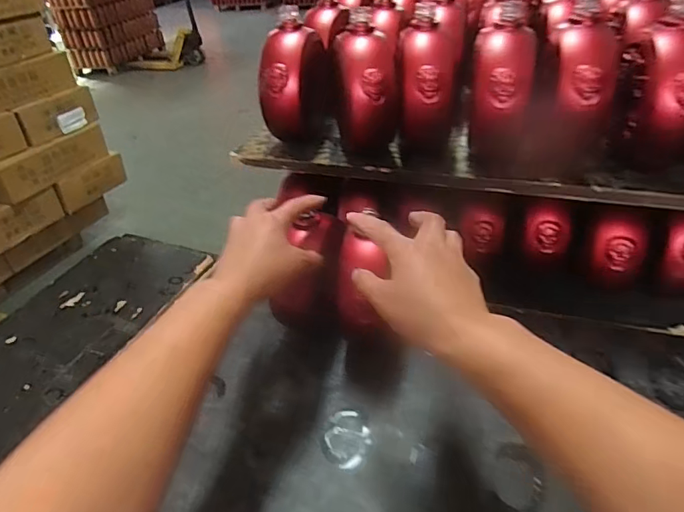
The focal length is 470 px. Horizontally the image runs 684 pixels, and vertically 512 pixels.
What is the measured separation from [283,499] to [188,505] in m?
0.083

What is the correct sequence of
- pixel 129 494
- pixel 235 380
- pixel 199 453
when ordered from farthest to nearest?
pixel 235 380, pixel 199 453, pixel 129 494

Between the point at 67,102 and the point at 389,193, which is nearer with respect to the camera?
the point at 389,193

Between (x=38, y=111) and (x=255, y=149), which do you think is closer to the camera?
(x=255, y=149)

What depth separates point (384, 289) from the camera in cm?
36.0

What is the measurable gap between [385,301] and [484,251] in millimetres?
251

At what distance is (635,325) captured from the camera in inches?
22.38

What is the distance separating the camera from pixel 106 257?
208.9cm

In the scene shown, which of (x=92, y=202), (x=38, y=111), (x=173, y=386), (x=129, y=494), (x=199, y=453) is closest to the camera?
(x=129, y=494)

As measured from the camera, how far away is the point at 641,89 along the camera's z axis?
1.484 ft

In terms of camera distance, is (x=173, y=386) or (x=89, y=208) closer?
(x=173, y=386)

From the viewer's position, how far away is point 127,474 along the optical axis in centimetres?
24.1

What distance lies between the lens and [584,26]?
18.72 inches

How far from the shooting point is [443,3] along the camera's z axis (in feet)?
2.062

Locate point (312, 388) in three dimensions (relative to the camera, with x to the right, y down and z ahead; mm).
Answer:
(-33, 143, 514)

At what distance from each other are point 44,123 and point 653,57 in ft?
7.399

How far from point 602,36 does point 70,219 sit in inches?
90.80

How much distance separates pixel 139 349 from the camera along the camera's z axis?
303 mm

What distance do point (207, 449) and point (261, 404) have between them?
2.70 inches

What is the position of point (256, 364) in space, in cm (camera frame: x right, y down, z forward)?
(-9.8, 12.5, 54.1)

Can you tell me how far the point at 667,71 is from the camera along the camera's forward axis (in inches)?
16.97

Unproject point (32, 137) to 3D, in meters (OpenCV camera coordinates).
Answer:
(-1.321, -0.505, 1.987)

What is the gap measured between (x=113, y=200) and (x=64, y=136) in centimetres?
53.3
